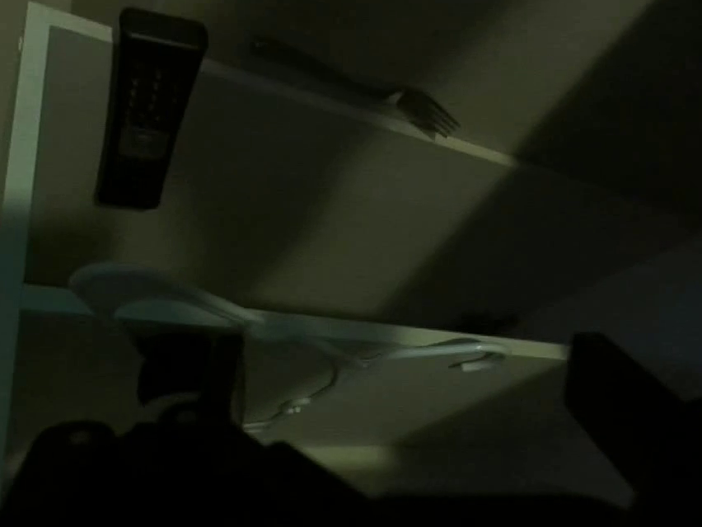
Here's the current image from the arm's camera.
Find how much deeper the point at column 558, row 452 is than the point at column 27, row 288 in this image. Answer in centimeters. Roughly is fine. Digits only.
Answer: 59
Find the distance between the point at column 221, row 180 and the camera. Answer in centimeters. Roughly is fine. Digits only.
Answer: 50
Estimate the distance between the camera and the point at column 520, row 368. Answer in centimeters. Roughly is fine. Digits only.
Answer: 48
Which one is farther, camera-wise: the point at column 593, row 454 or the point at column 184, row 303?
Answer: point at column 593, row 454
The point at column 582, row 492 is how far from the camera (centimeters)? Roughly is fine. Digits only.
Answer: 83
